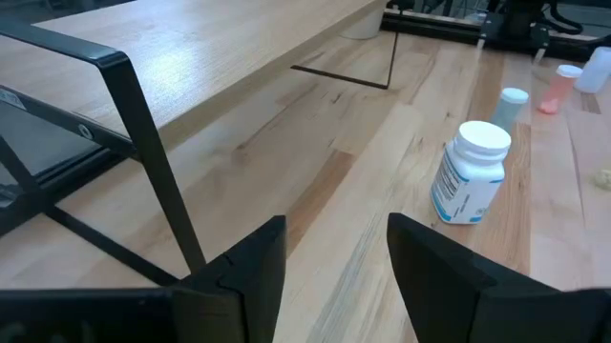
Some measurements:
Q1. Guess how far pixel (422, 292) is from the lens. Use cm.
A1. 8.0 centimeters

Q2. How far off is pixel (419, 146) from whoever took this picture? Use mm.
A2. 373 millimeters

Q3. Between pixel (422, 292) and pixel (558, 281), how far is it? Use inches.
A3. 9.4 inches

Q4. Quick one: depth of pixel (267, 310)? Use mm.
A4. 77 millimeters

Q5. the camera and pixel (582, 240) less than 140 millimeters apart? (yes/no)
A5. No

